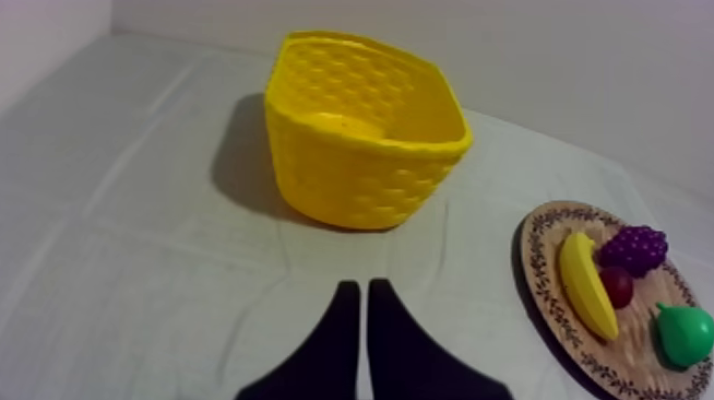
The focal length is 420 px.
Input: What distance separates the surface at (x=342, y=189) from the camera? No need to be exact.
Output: Close to 14 in.
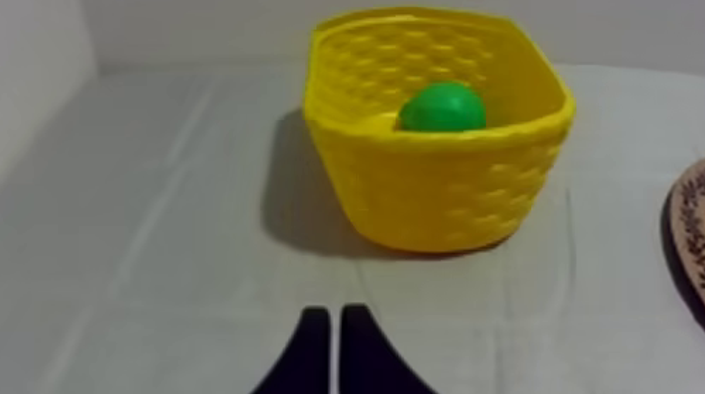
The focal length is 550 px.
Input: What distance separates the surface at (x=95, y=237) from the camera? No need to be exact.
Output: Close to 17 in.
